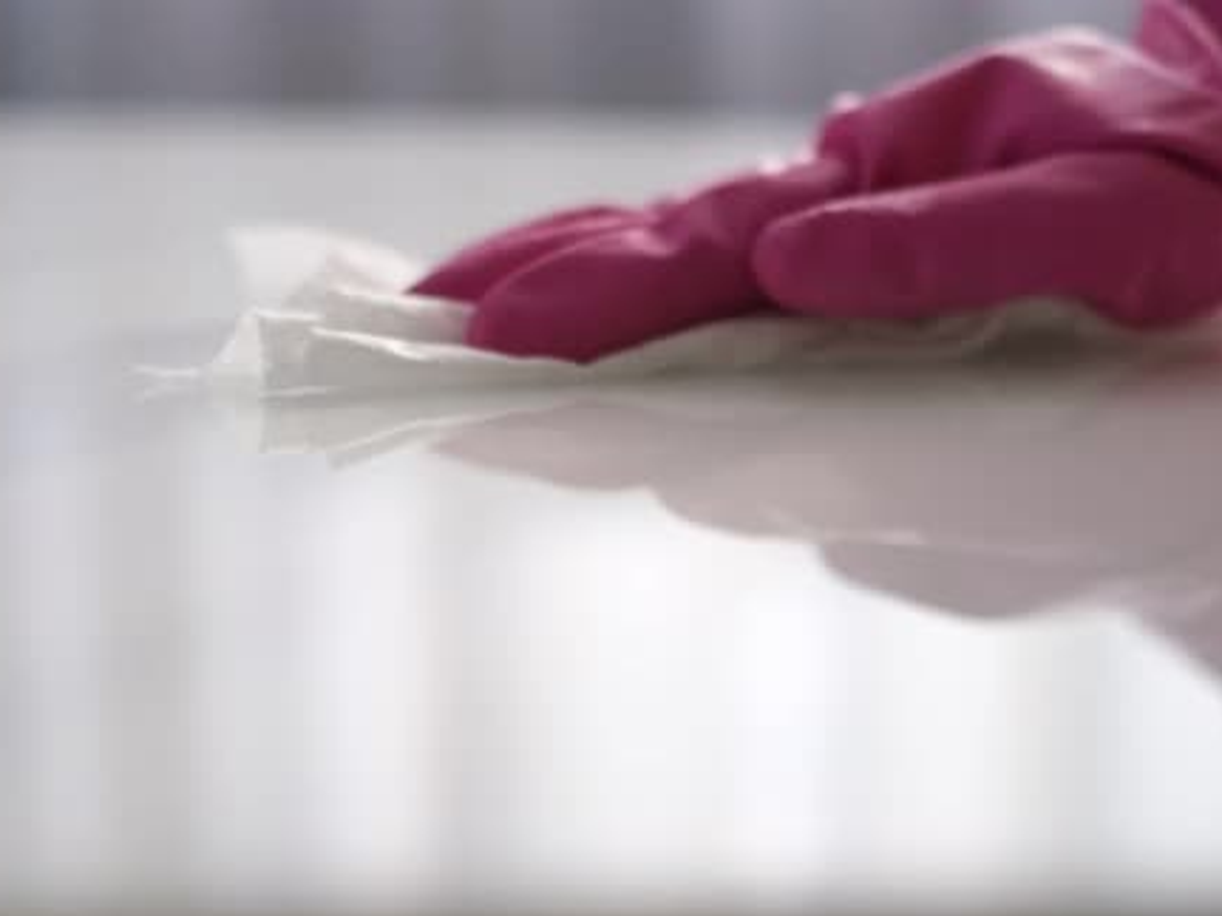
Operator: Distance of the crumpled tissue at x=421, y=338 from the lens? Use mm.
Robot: That's 678 millimeters.
